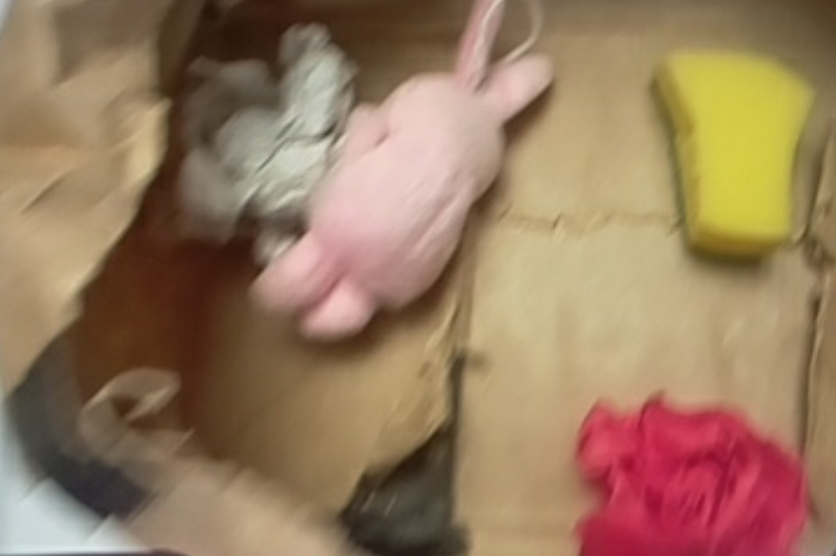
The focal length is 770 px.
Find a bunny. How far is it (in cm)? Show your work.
Location: (405, 181)
Edge pixels: (348, 122), (480, 198)
Size in the image = sqrt((480 - 348)**2 + (198 - 122)**2) = 152 px
Actual size ~ 4.0 cm
Depth = focal length * actual size / size in the image = 770 * 4.0 / 152 = 20.3 cm
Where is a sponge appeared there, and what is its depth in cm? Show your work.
Location: (736, 108)
Edge pixels: (707, 254), (740, 53)
Size in the image = sqrt((740 - 707)**2 + (254 - 53)**2) = 204 px
Actual size ~ 5.9 cm
Depth = focal length * actual size / size in the image = 770 * 5.9 / 204 = 22.3 cm
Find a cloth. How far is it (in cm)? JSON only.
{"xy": [706, 496], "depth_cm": 19.0}
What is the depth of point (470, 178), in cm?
20.9
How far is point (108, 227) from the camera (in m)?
0.133
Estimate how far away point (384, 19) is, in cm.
24.5
